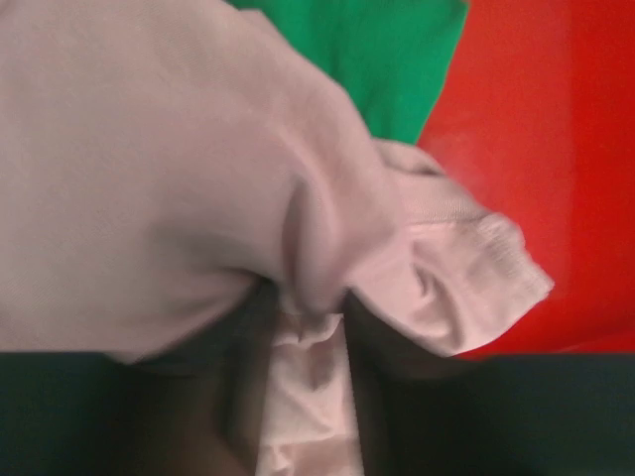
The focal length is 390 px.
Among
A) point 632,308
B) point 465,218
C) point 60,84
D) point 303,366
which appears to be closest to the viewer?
point 60,84

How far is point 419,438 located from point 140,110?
12.4cm

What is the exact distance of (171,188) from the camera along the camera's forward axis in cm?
13.2

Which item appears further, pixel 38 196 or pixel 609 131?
pixel 609 131

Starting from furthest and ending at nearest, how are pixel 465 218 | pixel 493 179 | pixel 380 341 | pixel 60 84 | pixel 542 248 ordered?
pixel 542 248 → pixel 493 179 → pixel 465 218 → pixel 60 84 → pixel 380 341

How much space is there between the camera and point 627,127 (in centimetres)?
23.1

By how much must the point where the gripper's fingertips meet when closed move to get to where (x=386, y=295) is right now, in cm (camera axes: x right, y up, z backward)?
(3.2, -0.3, -0.6)

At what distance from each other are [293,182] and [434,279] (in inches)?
3.18

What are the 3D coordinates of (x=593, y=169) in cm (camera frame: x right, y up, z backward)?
(17.4, 4.4, -23.5)

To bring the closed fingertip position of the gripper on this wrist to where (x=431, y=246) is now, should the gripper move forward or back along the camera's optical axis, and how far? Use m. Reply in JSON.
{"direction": "forward", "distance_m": 0.025}

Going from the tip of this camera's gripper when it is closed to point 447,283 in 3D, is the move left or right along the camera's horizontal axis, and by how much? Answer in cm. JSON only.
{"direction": "right", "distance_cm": 6.3}

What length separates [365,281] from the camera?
14.5 centimetres

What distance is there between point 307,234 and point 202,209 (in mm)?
36

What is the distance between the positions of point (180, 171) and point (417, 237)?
10.1cm

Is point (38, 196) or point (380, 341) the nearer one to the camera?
point (380, 341)

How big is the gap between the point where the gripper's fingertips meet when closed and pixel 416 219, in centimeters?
5.7

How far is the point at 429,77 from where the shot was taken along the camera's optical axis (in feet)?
0.532

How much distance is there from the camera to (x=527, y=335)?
264mm

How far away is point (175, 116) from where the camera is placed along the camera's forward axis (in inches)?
5.04

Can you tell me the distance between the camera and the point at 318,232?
134 millimetres

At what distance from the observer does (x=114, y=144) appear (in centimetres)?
12.9

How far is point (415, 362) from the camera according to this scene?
7.2cm

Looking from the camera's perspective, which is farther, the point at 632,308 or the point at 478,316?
the point at 632,308

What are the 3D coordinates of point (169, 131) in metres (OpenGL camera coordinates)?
(-0.047, 0.037, -0.129)

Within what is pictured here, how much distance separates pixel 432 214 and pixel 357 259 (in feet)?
0.165

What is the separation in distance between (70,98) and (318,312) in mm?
109

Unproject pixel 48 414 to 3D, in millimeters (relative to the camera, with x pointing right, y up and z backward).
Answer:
(-20, -13, -30)
